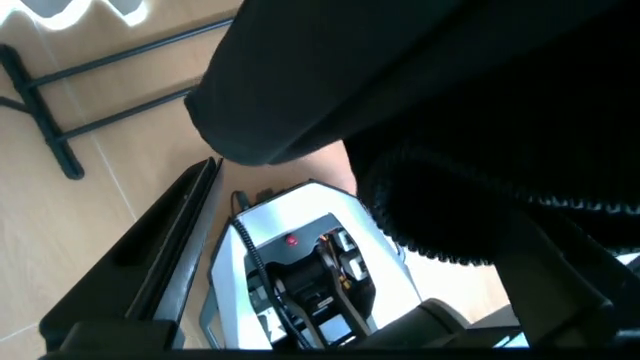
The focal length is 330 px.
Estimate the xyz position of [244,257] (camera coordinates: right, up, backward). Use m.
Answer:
(-0.192, -0.202, -0.853)

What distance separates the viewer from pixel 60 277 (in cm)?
95.6

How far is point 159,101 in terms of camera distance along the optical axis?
1028mm

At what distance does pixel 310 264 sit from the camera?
968 mm

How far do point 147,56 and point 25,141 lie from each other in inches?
16.65

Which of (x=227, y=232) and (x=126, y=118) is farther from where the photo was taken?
(x=126, y=118)

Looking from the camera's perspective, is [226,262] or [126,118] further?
[126,118]

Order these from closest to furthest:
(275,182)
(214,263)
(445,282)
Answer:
(214,263)
(275,182)
(445,282)

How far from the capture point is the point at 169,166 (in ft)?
3.42

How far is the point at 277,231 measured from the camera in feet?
2.89

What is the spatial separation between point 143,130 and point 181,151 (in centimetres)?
12.8

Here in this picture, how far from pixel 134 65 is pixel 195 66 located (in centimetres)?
18.0

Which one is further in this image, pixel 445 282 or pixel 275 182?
pixel 445 282

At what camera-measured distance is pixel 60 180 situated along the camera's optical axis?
960 millimetres

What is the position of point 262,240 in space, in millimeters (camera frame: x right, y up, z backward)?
(-148, -160, -869)

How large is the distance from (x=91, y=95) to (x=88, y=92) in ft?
0.04

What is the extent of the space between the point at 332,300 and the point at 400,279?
0.886ft

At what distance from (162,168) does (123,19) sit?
0.47 m

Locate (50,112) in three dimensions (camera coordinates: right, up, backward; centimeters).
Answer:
(-78.4, 19.7, -95.2)

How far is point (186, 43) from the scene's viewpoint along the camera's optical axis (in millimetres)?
1056

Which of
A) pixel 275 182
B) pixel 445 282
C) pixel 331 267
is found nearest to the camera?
pixel 331 267

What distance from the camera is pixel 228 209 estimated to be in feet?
3.54

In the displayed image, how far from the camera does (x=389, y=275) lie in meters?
1.03
